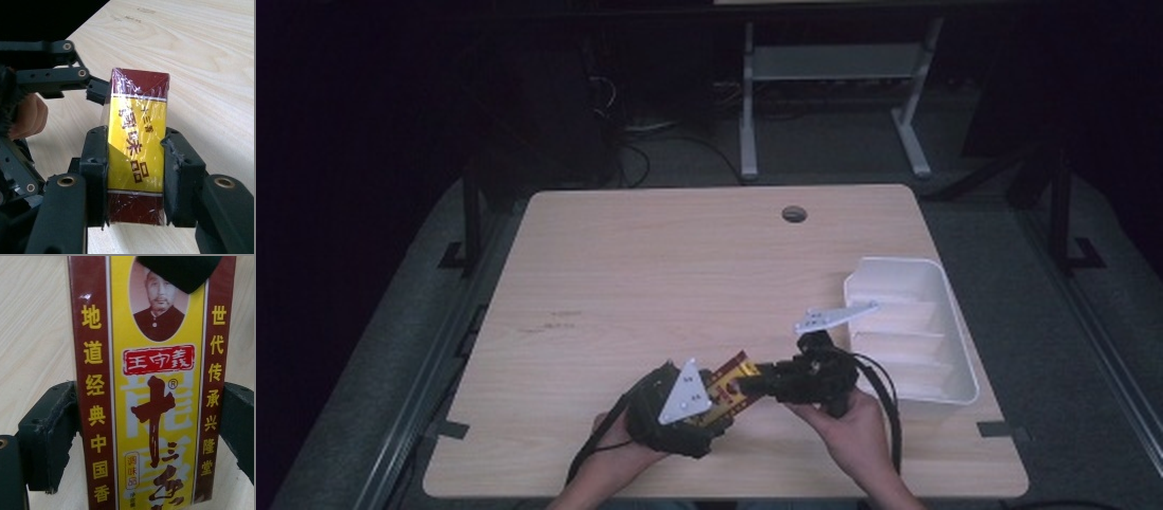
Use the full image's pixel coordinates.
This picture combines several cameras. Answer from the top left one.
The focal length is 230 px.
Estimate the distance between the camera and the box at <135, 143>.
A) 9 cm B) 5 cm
A
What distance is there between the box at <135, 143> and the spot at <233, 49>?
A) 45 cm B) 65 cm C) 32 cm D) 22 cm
D
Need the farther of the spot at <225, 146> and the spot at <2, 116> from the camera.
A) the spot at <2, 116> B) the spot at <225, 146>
B
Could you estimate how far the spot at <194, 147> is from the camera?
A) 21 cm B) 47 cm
A
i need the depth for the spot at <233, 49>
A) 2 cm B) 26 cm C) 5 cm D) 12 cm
B
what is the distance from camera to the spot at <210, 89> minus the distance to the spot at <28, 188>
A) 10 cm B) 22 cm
A
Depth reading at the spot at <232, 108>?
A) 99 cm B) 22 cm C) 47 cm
B
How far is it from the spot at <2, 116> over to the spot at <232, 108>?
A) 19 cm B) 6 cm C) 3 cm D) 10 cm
A
